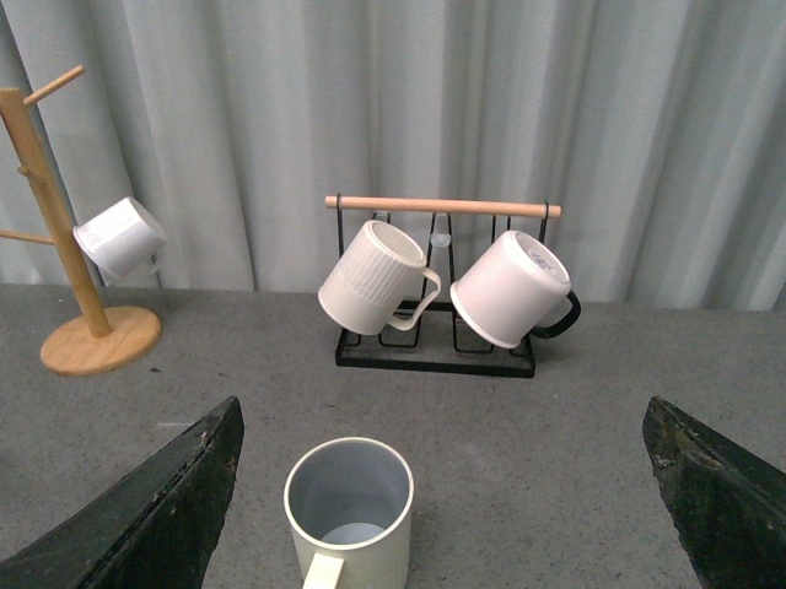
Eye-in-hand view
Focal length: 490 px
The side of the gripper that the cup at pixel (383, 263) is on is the left.
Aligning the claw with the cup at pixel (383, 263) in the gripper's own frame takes 1.9 cm left and 13.5 cm down.
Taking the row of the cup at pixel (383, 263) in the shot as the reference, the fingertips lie below it.
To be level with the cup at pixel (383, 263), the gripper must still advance 35.0 cm.
